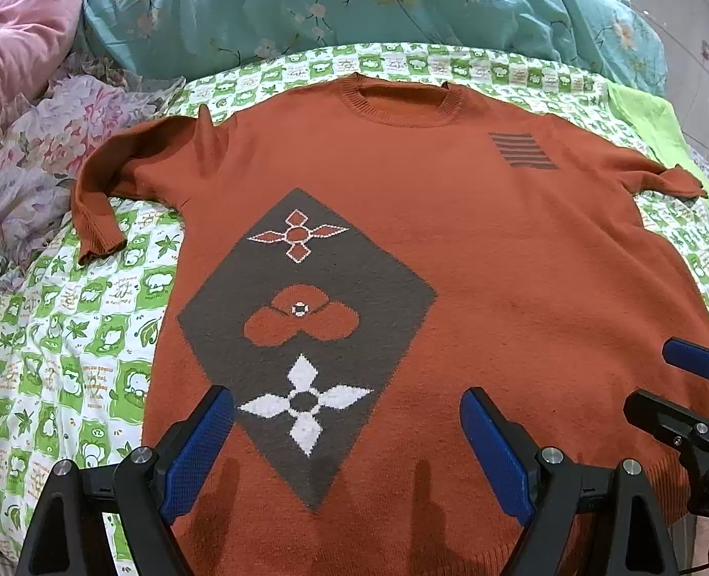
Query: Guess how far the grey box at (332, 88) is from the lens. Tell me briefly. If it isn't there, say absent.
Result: absent
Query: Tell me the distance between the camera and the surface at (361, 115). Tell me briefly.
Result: Depth: 37.3 cm.
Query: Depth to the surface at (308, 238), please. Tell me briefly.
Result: I'd estimate 24.0 cm.
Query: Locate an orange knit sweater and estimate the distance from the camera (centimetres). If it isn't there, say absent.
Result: (481, 245), 23.5 cm
